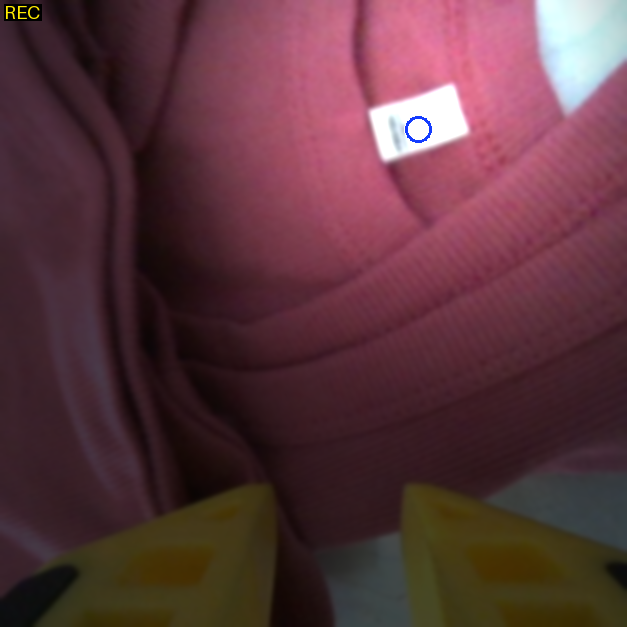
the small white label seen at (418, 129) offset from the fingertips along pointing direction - 5.2 cm.
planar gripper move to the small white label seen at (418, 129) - Right: 1.8 cm / up: 6.0 cm.
